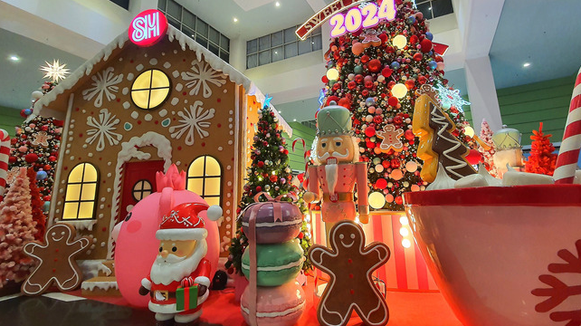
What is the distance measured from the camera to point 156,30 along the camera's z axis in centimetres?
456

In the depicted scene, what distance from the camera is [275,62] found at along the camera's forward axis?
11068 mm

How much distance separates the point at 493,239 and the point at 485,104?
6.78m

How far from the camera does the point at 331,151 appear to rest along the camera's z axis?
2652 millimetres

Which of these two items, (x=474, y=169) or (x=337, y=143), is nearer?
(x=474, y=169)

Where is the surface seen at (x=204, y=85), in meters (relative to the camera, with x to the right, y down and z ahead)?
(-1.39, -1.29, 4.44)

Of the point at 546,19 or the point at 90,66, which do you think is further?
the point at 546,19

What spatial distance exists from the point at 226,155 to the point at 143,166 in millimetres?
1463

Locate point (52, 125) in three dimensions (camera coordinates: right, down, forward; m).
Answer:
(-5.62, -0.90, 6.65)

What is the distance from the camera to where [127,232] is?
2.78 m

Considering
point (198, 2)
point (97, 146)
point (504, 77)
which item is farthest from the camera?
point (198, 2)

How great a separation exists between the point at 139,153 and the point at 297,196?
9.47 feet

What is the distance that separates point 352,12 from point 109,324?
481 centimetres

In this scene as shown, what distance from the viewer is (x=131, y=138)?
456cm

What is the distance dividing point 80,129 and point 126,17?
5275 mm

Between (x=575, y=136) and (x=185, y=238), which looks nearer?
(x=575, y=136)

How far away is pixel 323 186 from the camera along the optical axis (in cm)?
271

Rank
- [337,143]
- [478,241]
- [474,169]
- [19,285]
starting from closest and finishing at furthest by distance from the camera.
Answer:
[478,241]
[474,169]
[337,143]
[19,285]

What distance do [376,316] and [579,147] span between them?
181cm

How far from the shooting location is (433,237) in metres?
1.60

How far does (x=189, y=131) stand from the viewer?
4.36 metres

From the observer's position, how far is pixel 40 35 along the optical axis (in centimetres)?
663

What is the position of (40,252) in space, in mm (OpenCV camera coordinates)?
(-3108, 1115, 3519)
